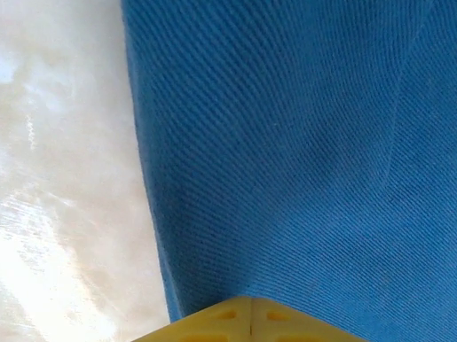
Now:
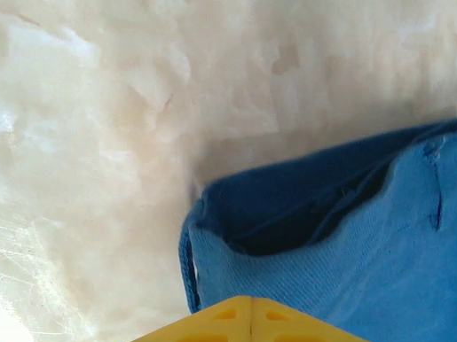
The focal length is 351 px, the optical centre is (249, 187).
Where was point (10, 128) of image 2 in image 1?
[9, 80]
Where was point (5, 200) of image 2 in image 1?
[5, 171]
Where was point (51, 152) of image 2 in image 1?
[58, 113]
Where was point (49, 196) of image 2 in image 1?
[57, 167]
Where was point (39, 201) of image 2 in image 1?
[45, 173]
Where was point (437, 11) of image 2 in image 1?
out of view
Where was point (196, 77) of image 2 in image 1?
hidden
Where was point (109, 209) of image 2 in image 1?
[129, 186]
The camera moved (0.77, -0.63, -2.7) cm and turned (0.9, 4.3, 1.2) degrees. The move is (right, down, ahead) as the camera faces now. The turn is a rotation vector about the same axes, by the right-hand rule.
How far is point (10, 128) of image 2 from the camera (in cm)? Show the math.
Match in image 1: (9, 80)
Lens distortion: small
Without the rotation = (9, 80) rotated by (-0.9, -4.3, -1.2) degrees = (-33, 86)
Disparity in x = -33 - 10 = -43 px
Pixels from centre = -33 - 249 = -282 px
Depth = (focal length × move right - pixels from centre × move ahead) / disparity = (351 × 0.77 - (-282) × (-2.7)) / (-43) = (270.27 - 761.4) / (-43) = -491.13 / (-43) = 11.4 cm
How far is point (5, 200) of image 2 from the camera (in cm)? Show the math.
Match in image 1: (5, 171)
Lens distortion: small
Without the rotation = (5, 171) rotated by (-0.9, -4.3, -1.2) degrees = (-36, 181)
Disparity in x = -36 - 5 = -41 px
Pixels from centre = -36 - 249 = -285 px
Depth = (focal length × move right - pixels from centre × move ahead) / disparity = (351 × 0.77 - (-285) × (-2.7)) / (-41) = (270.27 - 769.5) / (-41) = -499.23 / (-41) = 12.2 cm
